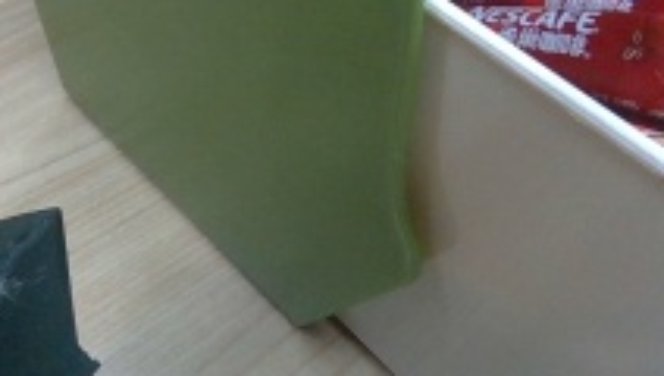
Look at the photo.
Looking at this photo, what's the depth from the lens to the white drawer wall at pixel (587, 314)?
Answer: 0.094 metres
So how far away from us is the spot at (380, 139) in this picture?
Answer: 0.108 metres
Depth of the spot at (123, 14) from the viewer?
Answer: 0.160 metres
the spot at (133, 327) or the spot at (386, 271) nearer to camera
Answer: the spot at (386, 271)
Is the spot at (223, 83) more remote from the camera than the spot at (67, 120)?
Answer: no
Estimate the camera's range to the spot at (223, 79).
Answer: 0.139 metres
